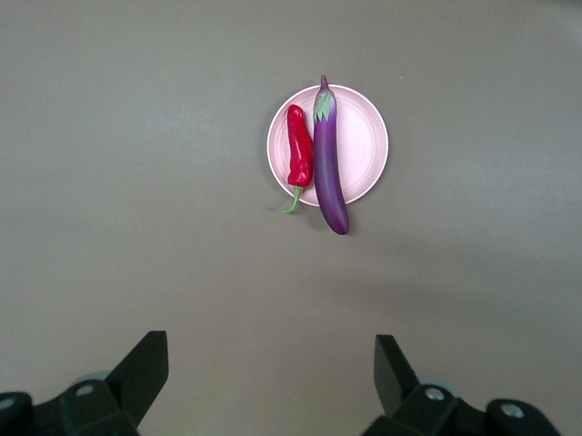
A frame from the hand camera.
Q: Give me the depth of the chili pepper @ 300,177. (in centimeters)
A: about 57.8 cm
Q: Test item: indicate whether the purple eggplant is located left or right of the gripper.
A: right
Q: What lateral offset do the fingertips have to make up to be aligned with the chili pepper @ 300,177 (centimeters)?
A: right 2.0 cm
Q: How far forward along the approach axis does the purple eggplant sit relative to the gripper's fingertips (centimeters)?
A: about 39.7 cm
